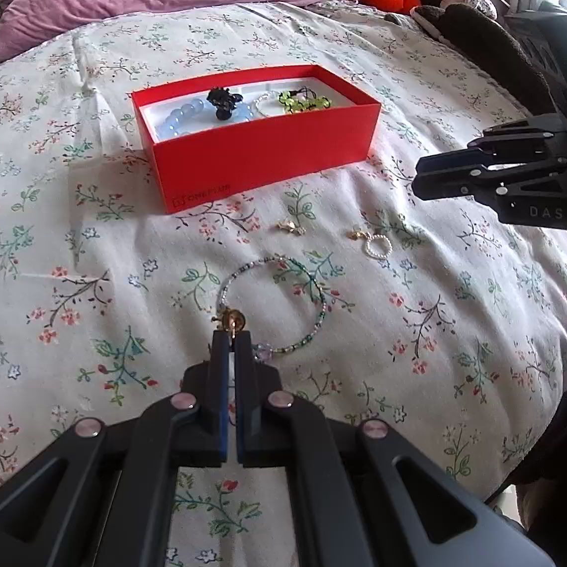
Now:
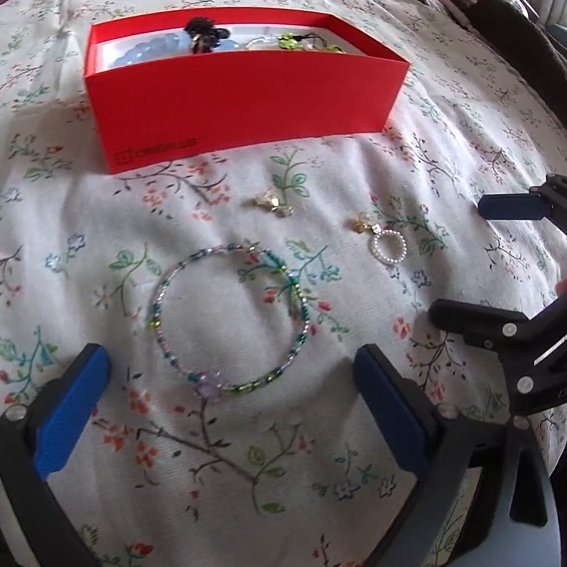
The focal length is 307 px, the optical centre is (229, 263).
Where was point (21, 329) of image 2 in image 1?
[115, 330]
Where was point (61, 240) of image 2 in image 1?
[138, 264]
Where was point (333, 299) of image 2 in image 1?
[341, 287]
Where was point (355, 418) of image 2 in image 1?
[368, 365]
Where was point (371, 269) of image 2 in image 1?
[366, 264]
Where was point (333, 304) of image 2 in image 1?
[341, 290]
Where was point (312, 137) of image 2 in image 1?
[313, 172]
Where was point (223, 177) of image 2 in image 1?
[253, 211]
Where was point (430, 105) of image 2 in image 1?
[406, 127]
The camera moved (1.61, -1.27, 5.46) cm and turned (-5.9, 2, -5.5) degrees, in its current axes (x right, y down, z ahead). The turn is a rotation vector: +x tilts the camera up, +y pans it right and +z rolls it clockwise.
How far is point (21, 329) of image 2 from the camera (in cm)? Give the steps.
Same point in image 1: (115, 330)
Lens distortion: too large to triangulate
Estimated depth: about 10.3 cm
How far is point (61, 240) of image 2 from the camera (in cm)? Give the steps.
Same point in image 1: (138, 264)
Lens distortion: too large to triangulate
Estimated depth: about 12.4 cm
